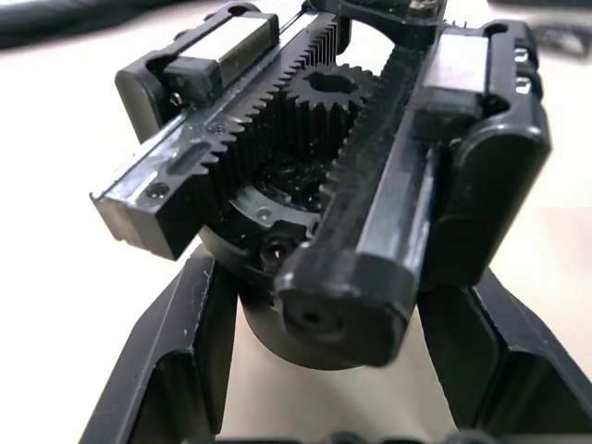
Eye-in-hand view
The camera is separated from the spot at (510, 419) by 61 millimeters.
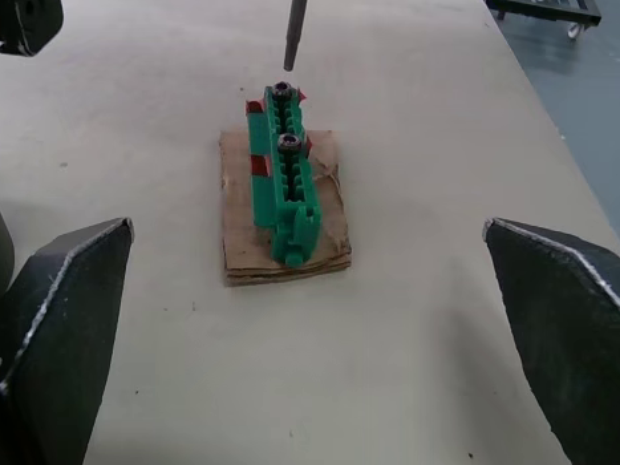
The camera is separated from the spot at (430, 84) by 174 millimeters.
